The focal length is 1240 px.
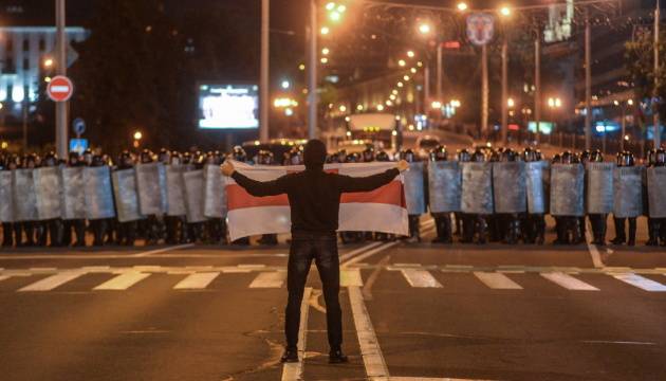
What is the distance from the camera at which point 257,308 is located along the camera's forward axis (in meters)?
15.9

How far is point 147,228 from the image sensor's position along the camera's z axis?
1131 inches

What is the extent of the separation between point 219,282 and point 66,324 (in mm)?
5268

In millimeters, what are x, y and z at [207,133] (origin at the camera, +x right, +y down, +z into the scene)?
(-7383, -3333, 73125)

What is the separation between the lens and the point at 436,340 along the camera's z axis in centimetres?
1299

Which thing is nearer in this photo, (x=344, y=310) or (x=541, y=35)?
(x=344, y=310)

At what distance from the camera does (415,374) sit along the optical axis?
423 inches

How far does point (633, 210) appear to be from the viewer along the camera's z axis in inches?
1067

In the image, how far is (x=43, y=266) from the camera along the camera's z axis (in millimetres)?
22844

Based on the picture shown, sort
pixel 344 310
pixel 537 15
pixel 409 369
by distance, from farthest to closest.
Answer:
pixel 537 15 > pixel 344 310 > pixel 409 369

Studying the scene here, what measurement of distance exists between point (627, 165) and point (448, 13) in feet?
54.3

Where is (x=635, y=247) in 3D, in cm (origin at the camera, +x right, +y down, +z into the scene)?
(660, 123, 2703)

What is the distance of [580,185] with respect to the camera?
90.0 ft

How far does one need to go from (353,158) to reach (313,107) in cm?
1860

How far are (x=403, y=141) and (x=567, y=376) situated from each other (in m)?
63.0

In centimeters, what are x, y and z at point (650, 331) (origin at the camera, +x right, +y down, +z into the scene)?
(353, 157, 1378)

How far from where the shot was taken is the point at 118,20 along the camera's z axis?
251ft

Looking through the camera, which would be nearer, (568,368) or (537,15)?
(568,368)

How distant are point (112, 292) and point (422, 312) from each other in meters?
4.94

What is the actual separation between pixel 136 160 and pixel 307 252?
18.8 metres

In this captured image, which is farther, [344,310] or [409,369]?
[344,310]

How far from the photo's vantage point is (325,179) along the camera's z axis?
36.9ft

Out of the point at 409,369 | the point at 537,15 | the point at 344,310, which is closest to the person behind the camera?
the point at 409,369
